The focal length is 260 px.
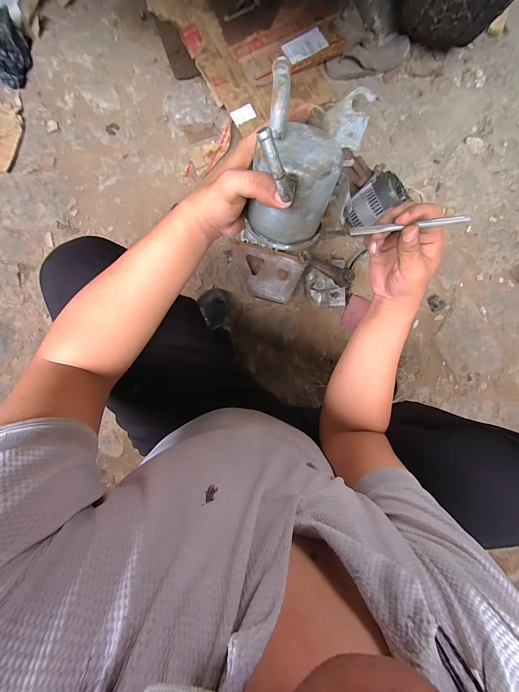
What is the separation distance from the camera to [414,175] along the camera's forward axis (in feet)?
2.670

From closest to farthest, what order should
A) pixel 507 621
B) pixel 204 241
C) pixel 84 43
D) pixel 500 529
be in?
pixel 507 621 < pixel 204 241 < pixel 500 529 < pixel 84 43

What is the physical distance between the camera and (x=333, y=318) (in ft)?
2.713

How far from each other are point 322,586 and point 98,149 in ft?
3.582

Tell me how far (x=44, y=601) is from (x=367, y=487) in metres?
0.323

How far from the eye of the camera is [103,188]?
0.780m

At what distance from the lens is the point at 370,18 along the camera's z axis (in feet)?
2.467

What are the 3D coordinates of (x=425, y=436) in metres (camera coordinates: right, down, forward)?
(0.289, 0.157, 0.449)

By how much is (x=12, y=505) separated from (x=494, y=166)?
1.298 meters

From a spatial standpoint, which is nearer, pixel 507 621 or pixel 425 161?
pixel 507 621

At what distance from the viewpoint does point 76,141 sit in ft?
2.479

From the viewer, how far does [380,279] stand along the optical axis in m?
0.377

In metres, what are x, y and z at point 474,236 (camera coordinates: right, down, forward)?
(0.696, -0.356, 0.834)

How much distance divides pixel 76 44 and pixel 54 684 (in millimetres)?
1258

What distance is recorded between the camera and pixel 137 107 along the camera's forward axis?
0.768 meters

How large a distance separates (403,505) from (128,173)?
40.32 inches

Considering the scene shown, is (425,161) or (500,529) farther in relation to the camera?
(425,161)

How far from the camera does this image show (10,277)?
0.751 meters

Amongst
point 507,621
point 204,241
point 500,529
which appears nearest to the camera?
point 507,621

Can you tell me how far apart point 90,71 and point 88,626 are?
119.3cm

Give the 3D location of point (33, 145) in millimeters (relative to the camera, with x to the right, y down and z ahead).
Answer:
(-655, -581, 745)

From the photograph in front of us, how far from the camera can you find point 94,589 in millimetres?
144

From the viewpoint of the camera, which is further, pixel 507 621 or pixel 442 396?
pixel 442 396
